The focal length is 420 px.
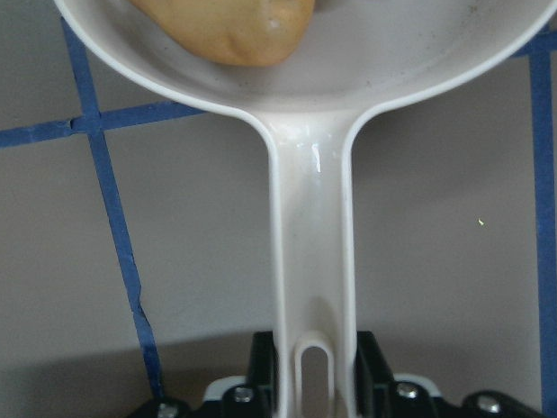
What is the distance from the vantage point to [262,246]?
239 millimetres

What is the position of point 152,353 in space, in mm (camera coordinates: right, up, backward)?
(-79, -91, -262)

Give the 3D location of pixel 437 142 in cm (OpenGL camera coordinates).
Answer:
(8.3, 3.4, -21.6)

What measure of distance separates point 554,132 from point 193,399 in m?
0.256

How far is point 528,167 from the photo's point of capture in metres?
0.213

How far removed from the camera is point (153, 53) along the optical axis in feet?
0.639

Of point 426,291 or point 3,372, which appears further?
point 3,372

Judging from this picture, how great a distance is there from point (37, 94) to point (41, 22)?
0.039 m

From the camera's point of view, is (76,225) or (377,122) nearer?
(377,122)

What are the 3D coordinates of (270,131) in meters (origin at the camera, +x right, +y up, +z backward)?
(-0.003, 0.029, -0.159)

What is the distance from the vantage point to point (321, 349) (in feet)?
0.520

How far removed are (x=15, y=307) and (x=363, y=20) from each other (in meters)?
0.266

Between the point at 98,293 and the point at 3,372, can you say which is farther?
the point at 3,372

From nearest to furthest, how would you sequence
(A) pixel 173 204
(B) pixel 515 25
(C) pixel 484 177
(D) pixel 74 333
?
(B) pixel 515 25 < (C) pixel 484 177 < (A) pixel 173 204 < (D) pixel 74 333

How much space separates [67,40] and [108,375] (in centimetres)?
20.3

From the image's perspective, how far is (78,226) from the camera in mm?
249

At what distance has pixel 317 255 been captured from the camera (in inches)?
6.26

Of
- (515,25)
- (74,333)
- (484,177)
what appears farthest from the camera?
(74,333)

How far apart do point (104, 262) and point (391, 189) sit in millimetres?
173

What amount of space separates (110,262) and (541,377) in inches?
10.21

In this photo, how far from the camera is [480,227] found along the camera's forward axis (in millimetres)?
222

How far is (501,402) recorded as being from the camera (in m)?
0.103

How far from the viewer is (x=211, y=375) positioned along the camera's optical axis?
261 millimetres
